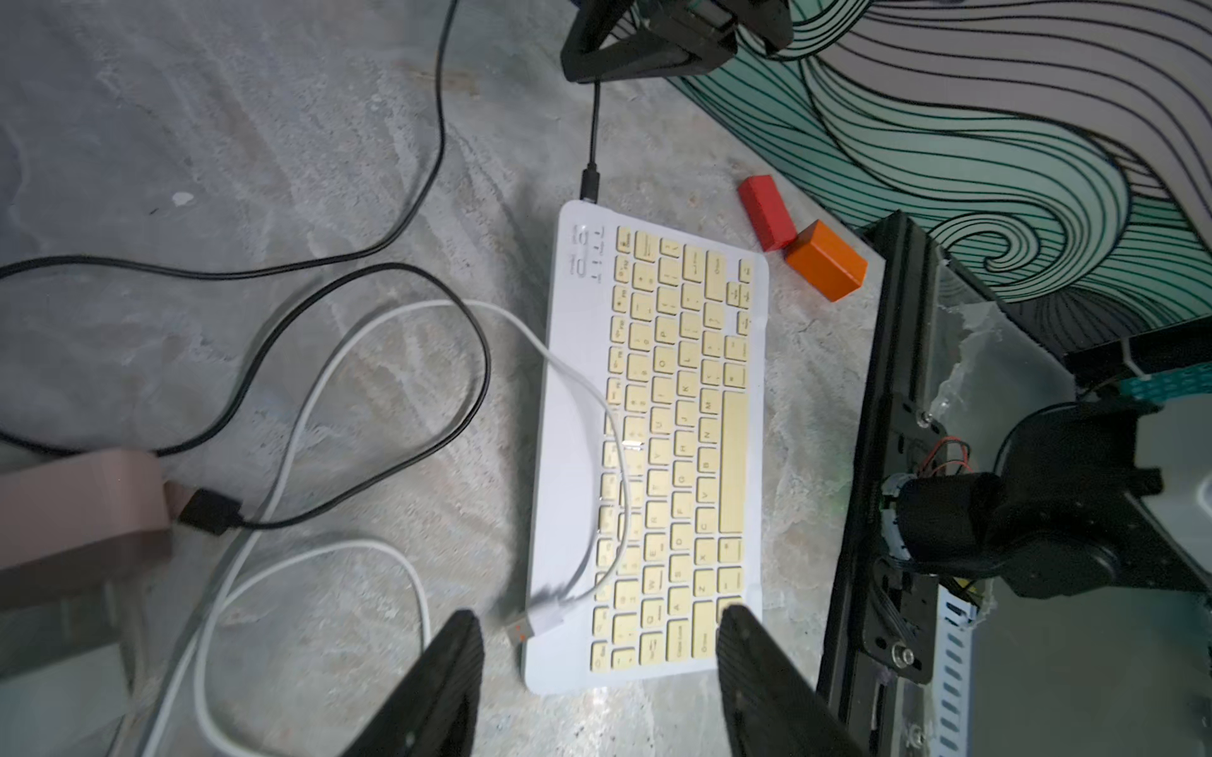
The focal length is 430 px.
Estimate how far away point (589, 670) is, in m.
0.222
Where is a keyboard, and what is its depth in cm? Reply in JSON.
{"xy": [658, 295], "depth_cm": 26.4}
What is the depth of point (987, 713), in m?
0.320
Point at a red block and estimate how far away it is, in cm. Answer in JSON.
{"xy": [759, 193], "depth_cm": 36.1}
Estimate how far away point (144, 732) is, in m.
0.166
